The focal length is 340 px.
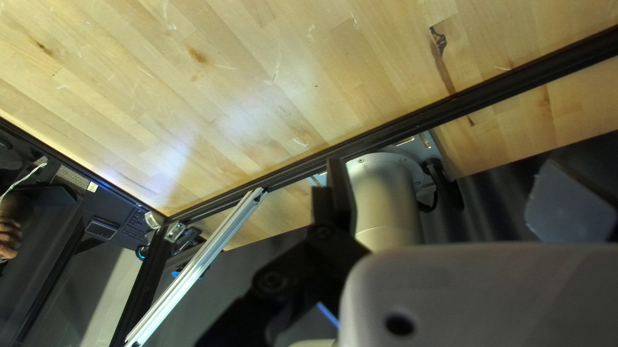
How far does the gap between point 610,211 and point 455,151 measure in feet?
1.174

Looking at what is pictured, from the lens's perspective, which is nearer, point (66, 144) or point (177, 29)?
point (177, 29)

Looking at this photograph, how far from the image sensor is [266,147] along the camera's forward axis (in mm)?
474

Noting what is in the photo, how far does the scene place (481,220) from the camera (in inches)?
22.38

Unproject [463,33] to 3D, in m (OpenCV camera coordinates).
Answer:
(0.159, -0.133, 0.333)

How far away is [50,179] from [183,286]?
3.069 ft

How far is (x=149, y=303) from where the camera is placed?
0.542 meters

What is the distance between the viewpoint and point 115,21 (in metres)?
0.347

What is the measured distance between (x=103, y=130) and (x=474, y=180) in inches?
23.38

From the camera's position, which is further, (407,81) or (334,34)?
(407,81)

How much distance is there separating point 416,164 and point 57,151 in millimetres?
527

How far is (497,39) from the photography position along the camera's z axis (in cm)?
33.5

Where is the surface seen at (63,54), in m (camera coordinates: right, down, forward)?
(-0.269, -0.128, 0.381)

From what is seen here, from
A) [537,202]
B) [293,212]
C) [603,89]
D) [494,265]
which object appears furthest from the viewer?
[293,212]

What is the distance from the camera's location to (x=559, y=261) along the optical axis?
0.273ft

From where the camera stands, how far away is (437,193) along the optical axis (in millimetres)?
503

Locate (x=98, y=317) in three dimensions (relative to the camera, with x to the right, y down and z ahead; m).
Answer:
(-1.168, 0.860, 1.938)

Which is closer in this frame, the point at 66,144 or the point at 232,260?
the point at 66,144

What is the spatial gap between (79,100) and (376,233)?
412 mm

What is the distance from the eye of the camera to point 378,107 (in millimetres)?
409

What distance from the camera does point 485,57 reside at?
35.2cm

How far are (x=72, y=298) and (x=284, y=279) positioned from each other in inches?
97.96

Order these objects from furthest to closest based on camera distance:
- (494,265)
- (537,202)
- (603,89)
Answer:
(603,89), (537,202), (494,265)
